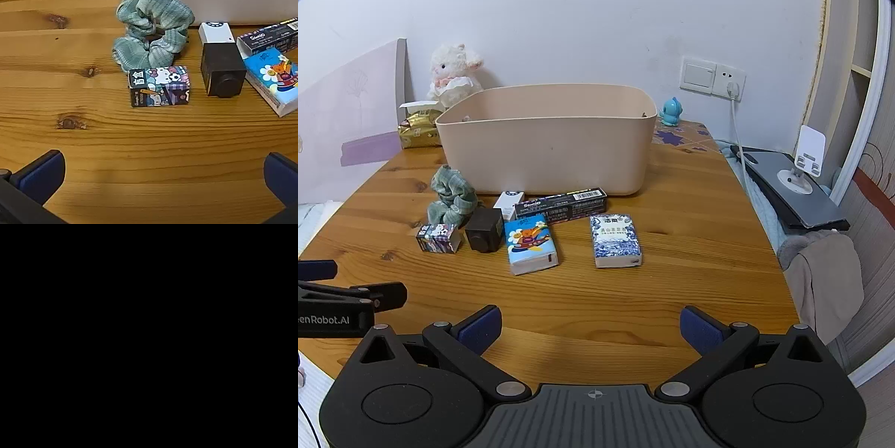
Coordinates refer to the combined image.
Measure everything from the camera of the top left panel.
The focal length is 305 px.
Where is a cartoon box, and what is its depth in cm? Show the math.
Location: (159, 85)
Opposite edges: (129, 89), (189, 84)
Span in pixels = √((189 - 129)² + (89 - 84)²) = 60 px
True span ≈ 5.2 cm
Depth = focal length × true span / span in pixels = 305 × 5.2 / 60 = 26.4 cm
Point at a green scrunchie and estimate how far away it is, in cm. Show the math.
Location: (152, 34)
Opposite edges: (126, 27), (186, 44)
Span in pixels = √((186 - 126)² + (44 - 27)²) = 62 px
True span ≈ 6.2 cm
Depth = focal length × true span / span in pixels = 305 × 6.2 / 62 = 30.5 cm
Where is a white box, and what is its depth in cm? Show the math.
Location: (215, 30)
Opposite edges: (198, 33), (231, 32)
Span in pixels = √((231 - 198)² + (33 - 32)²) = 33 px
True span ≈ 3.6 cm
Depth = focal length × true span / span in pixels = 305 × 3.6 / 33 = 33.3 cm
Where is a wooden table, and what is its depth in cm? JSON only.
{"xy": [1, 67], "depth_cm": 29.9}
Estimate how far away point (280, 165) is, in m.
0.121
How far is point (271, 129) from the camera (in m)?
0.255
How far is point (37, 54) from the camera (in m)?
0.317
